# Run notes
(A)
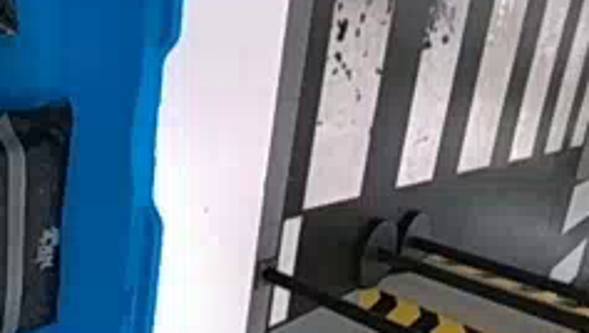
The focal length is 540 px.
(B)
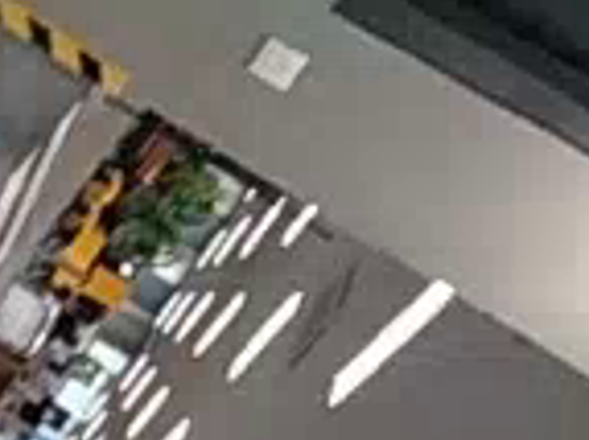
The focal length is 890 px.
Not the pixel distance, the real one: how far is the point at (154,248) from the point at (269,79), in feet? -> 27.9 feet
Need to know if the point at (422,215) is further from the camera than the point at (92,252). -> no
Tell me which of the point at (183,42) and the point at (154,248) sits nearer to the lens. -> the point at (183,42)
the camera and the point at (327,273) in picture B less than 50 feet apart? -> yes
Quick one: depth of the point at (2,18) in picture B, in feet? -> 8.6 feet
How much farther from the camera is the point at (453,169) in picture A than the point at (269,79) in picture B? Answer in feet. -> 1.7 feet
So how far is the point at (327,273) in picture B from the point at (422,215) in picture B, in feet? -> 14.9 feet
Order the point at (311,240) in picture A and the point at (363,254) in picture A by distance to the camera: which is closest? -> the point at (311,240) in picture A
